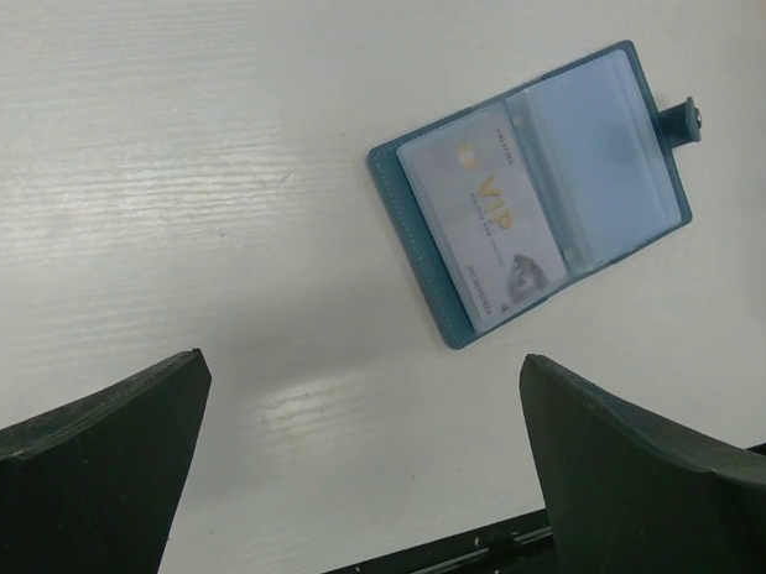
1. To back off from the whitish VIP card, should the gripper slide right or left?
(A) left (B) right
(A)
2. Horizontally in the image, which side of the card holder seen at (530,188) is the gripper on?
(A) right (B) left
(B)
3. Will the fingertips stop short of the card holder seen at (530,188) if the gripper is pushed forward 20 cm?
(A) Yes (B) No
(B)
